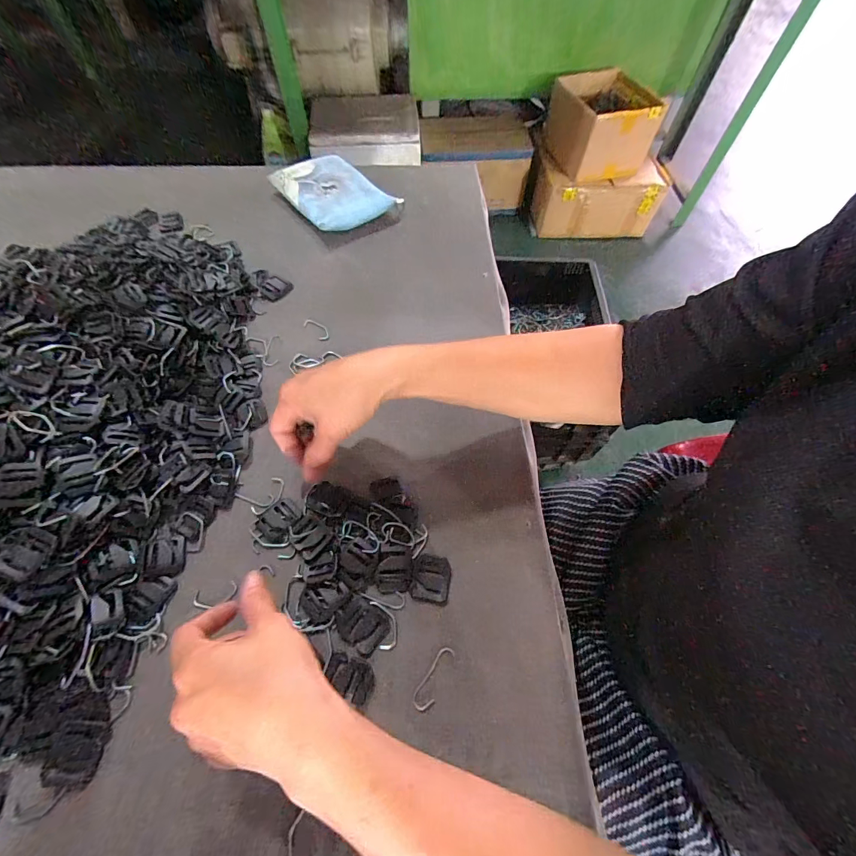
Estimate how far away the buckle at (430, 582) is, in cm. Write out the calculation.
Edges: (436, 555), (427, 603)
Actual span ≈ 4.1 cm
Apparent span = √((436 - 427)² + (603 - 555)²) = 49 px
Focal length ≈ 390 px
Distance = focal length · actual span / apparent span = 390 · 4.1 / 49 = 32.6 cm
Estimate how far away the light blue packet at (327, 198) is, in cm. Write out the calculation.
Edges: (268, 175), (403, 202)
Actual span ≈ 20.0 cm
Apparent span = √((403 - 268)² + (202 - 175)²) = 138 px
Distance = focal length · actual span / apparent span = 390 · 20.0 / 138 = 56.5 cm
